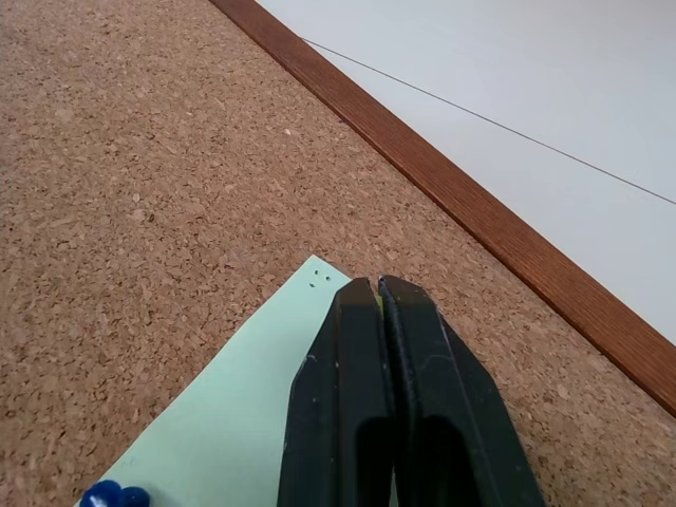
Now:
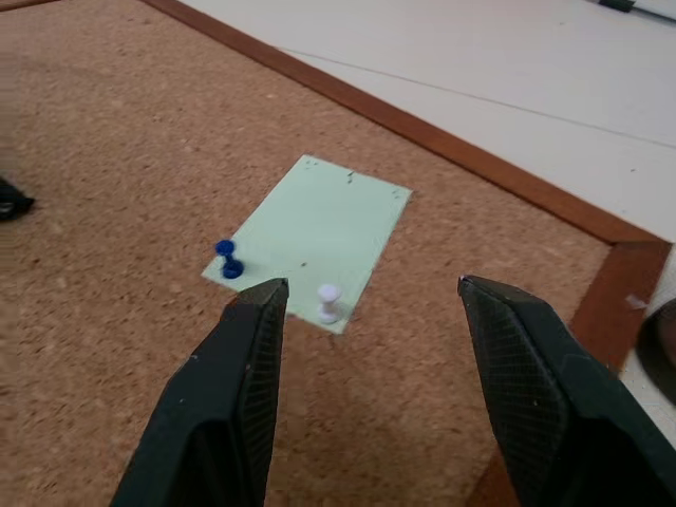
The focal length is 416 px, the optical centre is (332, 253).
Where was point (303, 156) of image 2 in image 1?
[312, 258]
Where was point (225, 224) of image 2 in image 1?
[148, 391]
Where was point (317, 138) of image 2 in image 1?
[342, 223]
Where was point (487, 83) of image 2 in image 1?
[608, 144]
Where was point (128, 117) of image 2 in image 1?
[71, 142]
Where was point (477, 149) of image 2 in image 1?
[594, 285]
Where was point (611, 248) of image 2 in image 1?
out of view
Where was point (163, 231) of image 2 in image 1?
[39, 390]
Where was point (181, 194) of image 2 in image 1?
[96, 311]
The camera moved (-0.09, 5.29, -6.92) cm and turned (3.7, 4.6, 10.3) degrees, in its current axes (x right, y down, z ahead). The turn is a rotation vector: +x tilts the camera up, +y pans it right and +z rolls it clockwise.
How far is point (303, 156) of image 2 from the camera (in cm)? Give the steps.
In image 1: (312, 258)
Lens distortion: small
Without the rotation = (312, 258) rotated by (-3.7, -4.6, -10.3) degrees = (282, 291)
Disparity in y = 291 - 156 = 135 px
Pixels from centre = 291 - 253 = 38 px
Depth = (focal length * move down - pixels from centre * move ahead) / disparity = (416 * 5.29 - 38 * (-6.92)) / 135 = (2200.64 - (-262.96)) / 135 = 2463.6 / 135 = 18.2 cm
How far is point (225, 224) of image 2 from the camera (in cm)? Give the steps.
In image 1: (148, 391)
Lens distortion: small
Without the rotation = (148, 391) rotated by (-3.7, -4.6, -10.3) degrees = (133, 464)
Disparity in y = 464 - 224 = 240 px
Pixels from centre = 464 - 253 = 211 px
Depth = (focal length * move down - pixels from centre * move ahead) / disparity = (416 * 5.29 - 211 * (-6.92)) / 240 = (2200.64 - (-1460.12)) / 240 = 3660.76 / 240 = 15.3 cm
